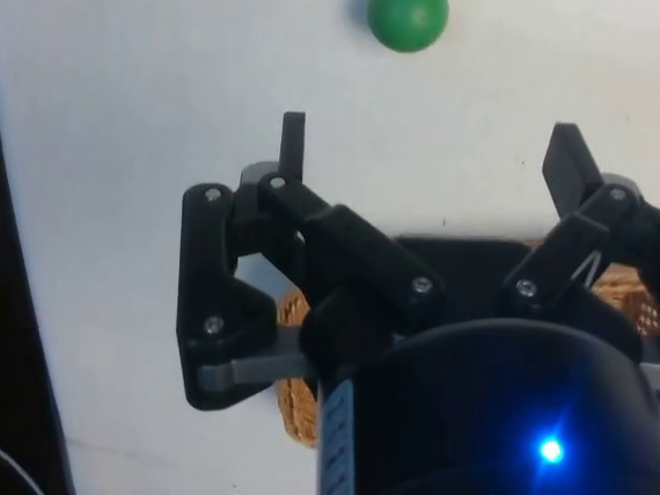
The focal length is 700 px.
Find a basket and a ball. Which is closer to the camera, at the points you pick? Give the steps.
Basket: pixel (298, 407), depth ≈ 54.2 cm
Ball: pixel (408, 11), depth ≈ 36.4 cm
Comparison: 36.4 < 54.2
Closer to the camera: ball
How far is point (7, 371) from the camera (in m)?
0.58
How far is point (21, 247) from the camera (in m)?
0.50
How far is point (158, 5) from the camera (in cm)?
39.8
